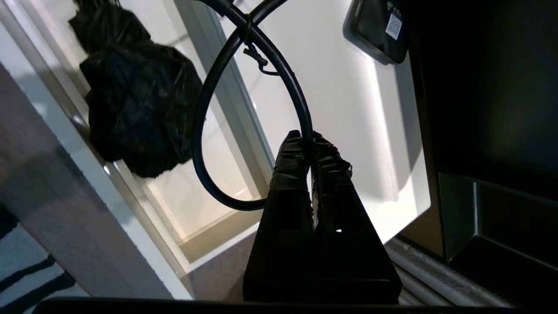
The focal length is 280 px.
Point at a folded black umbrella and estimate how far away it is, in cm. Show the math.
Location: (134, 105)
Endpoints: (88, 93), (197, 73)
Apparent size = √((197 − 88)² + (93 − 73)²) = 111 px
Real size ≈ 13.2 cm
Depth = focal length × real size ÷ apparent size = 280 × 13.2 ÷ 111 = 33.3 cm
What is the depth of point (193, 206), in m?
0.483
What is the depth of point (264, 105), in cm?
36.2
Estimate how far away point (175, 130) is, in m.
0.341
